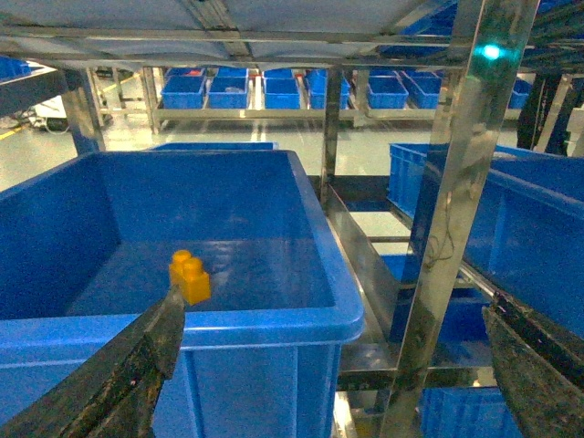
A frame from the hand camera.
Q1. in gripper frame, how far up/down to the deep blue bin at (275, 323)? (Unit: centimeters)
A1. Move the gripper 8.1 cm down.

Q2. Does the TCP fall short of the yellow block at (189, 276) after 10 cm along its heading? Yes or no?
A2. Yes

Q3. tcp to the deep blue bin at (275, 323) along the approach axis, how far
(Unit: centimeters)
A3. Estimated 7.6 cm.

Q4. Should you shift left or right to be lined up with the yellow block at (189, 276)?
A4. Left, as far as I can tell.

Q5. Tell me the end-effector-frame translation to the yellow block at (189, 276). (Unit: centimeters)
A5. Move the gripper 15.3 cm left, 23.9 cm down and 31.8 cm forward.

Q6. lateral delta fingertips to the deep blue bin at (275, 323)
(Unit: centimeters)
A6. Best guess: 2.1 cm left.

